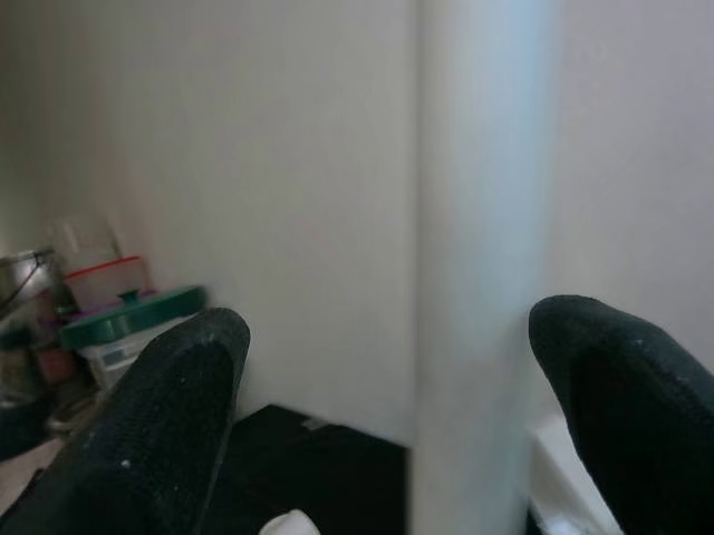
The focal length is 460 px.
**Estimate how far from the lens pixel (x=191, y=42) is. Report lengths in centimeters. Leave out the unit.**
85.3

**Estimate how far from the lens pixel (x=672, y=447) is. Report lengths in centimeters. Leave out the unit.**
6.1

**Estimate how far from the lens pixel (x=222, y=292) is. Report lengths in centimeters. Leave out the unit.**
98.3

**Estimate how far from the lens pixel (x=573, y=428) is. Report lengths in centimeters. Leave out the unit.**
8.1

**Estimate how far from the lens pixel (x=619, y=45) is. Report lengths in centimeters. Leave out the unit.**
41.2

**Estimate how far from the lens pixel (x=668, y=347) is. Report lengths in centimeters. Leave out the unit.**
6.8

